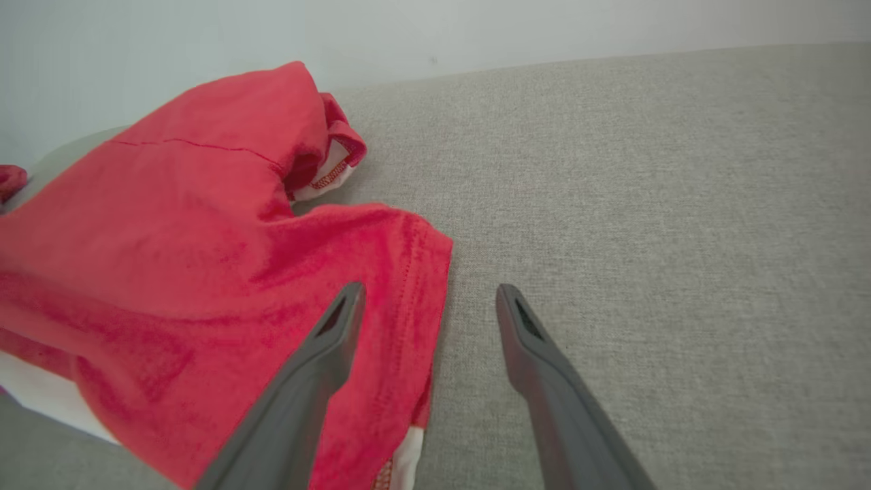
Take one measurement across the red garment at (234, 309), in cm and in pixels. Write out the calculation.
Actual size ~ 13.6 cm
Edges: (101, 420), (361, 205)
Apparent size = sqrt((361 - 101)**2 + (420 - 205)**2) = 337 px
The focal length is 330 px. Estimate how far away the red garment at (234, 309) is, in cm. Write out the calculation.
Distance from the camera = focal length * actual size / apparent size = 330 * 13.6 / 337 = 13.3 cm
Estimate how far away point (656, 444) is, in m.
0.10
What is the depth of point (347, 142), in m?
0.18
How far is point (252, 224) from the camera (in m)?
0.13
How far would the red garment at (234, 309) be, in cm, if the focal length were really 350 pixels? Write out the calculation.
Distance from the camera = focal length * actual size / apparent size = 350 * 13.6 / 337 = 14.1 cm
